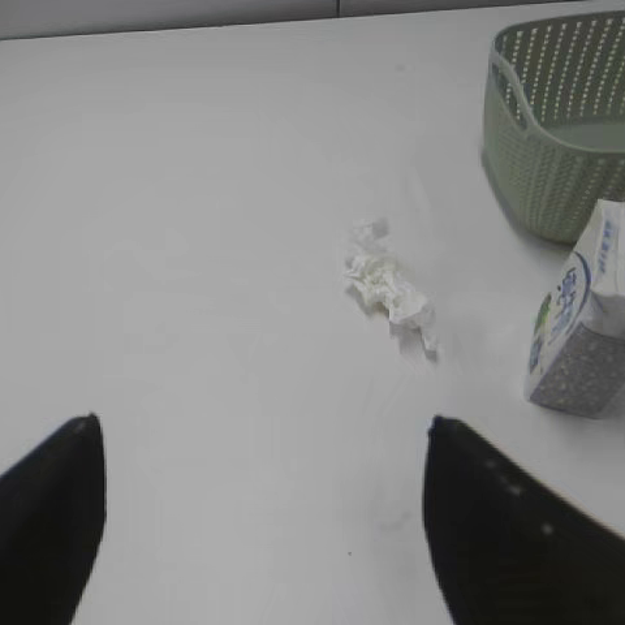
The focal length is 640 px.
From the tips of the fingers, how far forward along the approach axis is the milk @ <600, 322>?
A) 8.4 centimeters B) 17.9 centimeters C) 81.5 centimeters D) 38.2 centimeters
B
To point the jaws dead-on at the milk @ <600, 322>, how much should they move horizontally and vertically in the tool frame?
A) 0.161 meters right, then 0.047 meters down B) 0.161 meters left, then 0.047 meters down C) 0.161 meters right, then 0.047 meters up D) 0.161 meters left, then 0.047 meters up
A
